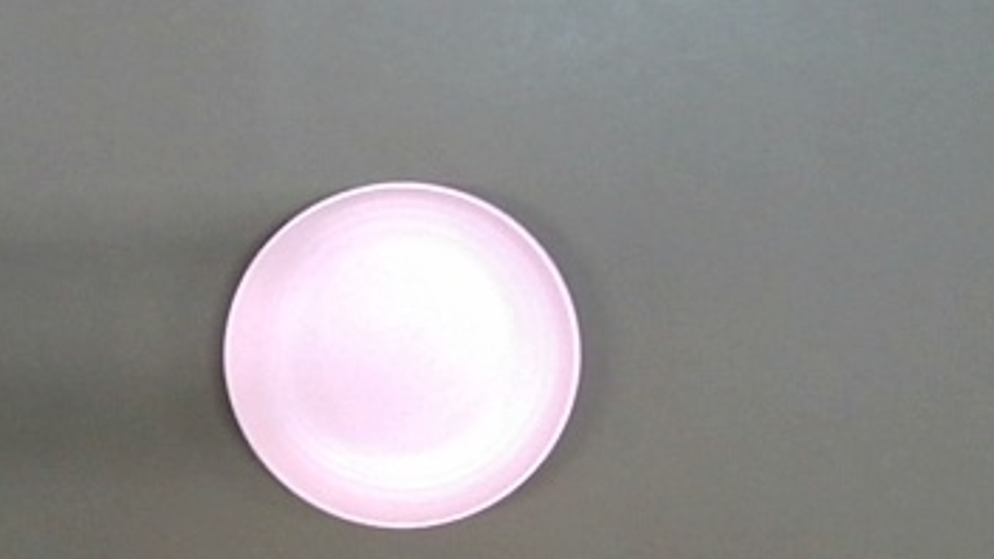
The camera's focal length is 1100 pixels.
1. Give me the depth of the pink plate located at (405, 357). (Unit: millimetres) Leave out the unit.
614
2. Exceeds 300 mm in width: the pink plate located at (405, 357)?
nope
